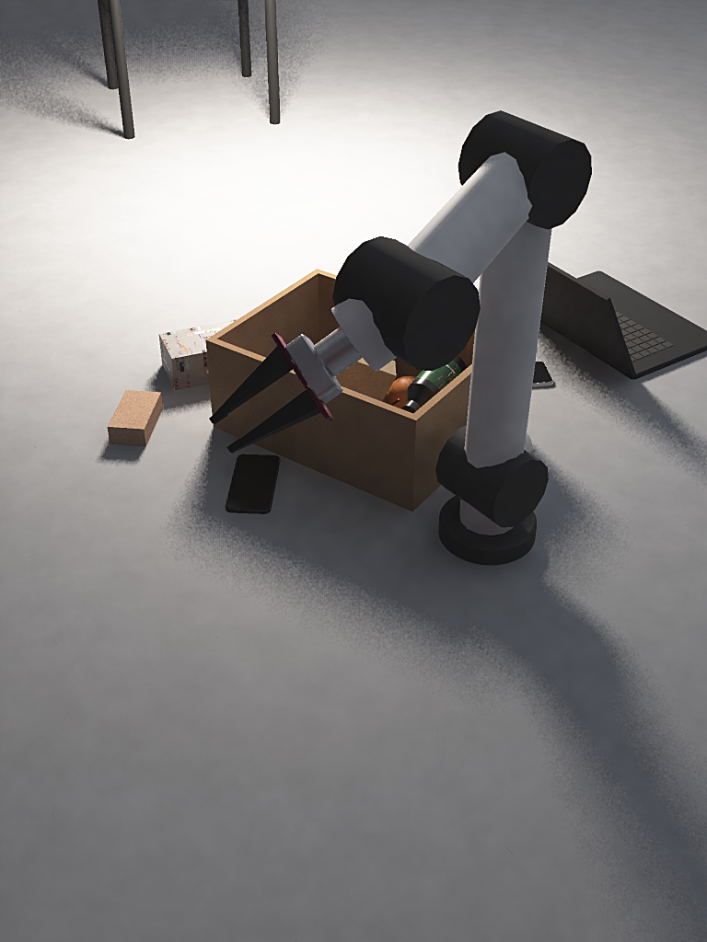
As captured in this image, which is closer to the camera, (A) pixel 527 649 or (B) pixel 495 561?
(A) pixel 527 649

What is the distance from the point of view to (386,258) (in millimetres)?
1285

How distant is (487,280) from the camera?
60.16 inches

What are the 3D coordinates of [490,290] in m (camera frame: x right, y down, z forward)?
(0.174, -0.230, 1.531)

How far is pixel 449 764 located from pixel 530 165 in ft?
2.357

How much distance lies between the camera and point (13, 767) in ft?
4.767

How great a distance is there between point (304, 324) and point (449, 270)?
0.887 metres

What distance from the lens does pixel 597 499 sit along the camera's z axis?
1870mm

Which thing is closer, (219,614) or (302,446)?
(219,614)

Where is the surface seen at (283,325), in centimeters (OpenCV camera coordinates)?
(-12.2, -25.2, 207.7)

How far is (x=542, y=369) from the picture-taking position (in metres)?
2.161

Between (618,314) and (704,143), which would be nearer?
(618,314)

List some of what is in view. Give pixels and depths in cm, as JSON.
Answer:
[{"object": "laptop", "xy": [599, 327], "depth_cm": 209.8}, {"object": "phone", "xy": [253, 484], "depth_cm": 189.0}]

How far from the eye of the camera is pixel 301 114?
3.200 m

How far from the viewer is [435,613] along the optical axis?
1.668 m

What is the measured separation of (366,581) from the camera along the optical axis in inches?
67.70

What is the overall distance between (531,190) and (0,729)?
3.025 feet

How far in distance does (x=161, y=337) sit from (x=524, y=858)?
1.170 meters
